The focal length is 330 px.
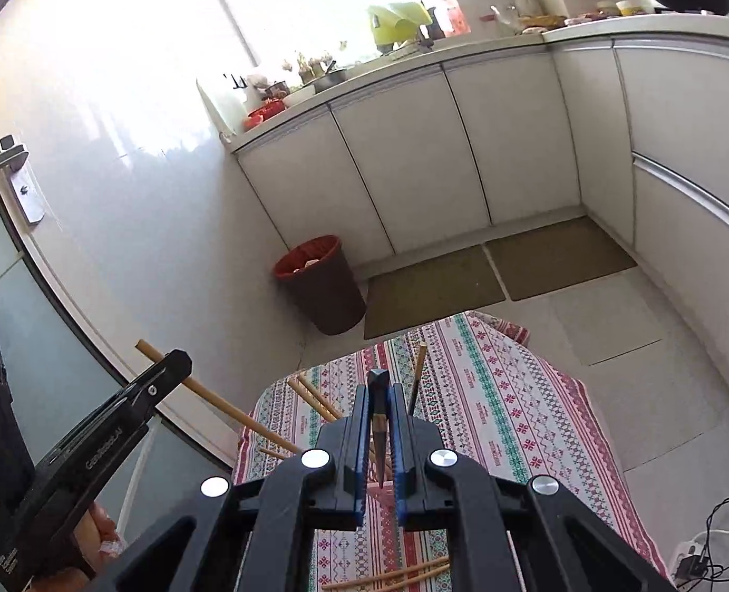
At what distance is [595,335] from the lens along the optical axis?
703 millimetres

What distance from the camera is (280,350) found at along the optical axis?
1.05 meters

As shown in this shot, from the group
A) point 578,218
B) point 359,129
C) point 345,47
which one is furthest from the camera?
point 345,47

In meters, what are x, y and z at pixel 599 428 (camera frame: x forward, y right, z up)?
(0.345, 0.335, -0.185)

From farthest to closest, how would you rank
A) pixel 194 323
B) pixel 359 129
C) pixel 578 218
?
pixel 578 218
pixel 359 129
pixel 194 323

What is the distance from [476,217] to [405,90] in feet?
1.77

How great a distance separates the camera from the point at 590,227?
1034mm

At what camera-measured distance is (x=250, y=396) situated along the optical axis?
2.740 feet

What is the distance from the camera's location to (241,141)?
1024 millimetres

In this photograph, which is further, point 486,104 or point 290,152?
point 290,152

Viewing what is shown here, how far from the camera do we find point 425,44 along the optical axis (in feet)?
3.55

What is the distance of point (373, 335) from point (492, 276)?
0.47 meters

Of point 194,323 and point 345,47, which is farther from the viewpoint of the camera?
point 345,47

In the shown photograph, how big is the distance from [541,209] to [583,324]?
55.7cm

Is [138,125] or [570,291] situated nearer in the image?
[138,125]

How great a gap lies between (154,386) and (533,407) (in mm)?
452

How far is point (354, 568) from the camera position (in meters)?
0.31

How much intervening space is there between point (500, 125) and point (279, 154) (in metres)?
0.78

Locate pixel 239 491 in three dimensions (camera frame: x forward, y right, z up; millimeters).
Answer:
(66, -32, -48)

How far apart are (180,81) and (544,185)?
1.37 metres

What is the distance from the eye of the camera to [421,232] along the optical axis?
1.22m

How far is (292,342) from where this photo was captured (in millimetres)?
1131

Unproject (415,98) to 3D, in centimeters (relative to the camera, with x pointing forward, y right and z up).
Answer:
(91.6, 15.8, 65.2)
